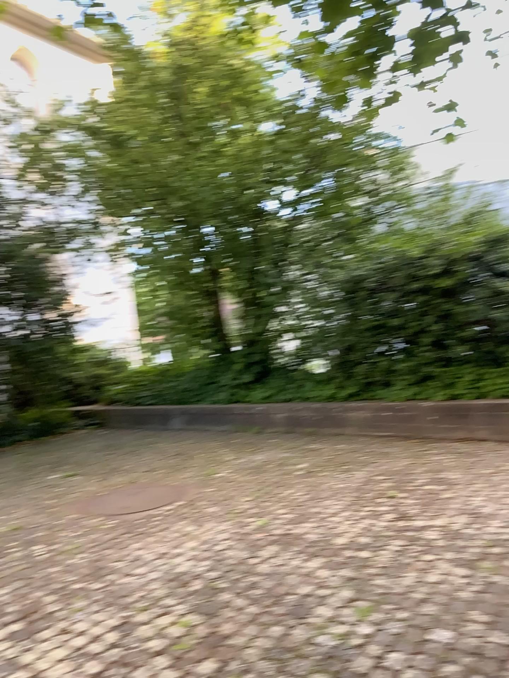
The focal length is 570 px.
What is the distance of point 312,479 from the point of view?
14.8 feet

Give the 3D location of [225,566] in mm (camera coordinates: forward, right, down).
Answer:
(3035, -150, 1262)

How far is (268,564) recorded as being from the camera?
9.91ft

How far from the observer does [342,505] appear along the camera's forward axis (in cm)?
383

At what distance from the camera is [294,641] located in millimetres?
2289

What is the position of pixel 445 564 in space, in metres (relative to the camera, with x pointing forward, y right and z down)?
(2.84, 0.96, 1.17)

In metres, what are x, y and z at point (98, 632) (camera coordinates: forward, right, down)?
(2.48, -0.68, 1.32)

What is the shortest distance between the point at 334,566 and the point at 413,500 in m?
1.11

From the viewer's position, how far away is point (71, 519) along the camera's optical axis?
13.3ft

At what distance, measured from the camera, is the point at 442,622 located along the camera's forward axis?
232 centimetres

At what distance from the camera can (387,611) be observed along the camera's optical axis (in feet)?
8.01

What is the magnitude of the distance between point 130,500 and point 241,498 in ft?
2.92

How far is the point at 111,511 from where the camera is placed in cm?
416

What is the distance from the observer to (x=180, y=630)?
8.02 ft
